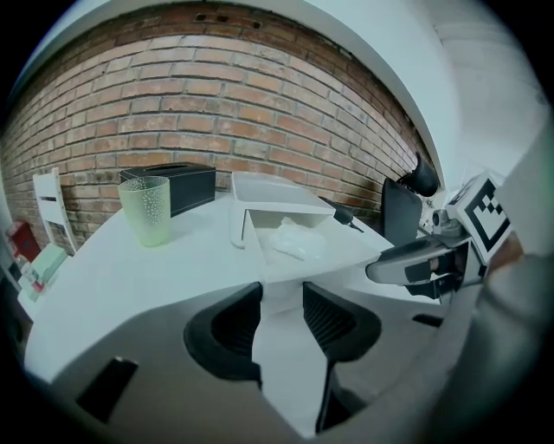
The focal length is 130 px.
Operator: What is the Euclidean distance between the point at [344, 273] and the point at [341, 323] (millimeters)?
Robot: roughly 74 mm
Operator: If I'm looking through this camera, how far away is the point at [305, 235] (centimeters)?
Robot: I'd say 18.4 cm.
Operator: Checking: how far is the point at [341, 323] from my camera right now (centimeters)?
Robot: Its depth is about 5.6 cm.
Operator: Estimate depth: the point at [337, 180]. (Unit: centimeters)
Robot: The point at [337, 180] sits about 56.3 cm away.
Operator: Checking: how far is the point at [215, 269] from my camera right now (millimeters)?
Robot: Estimated at 161 mm.
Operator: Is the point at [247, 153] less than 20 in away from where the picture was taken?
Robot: Yes
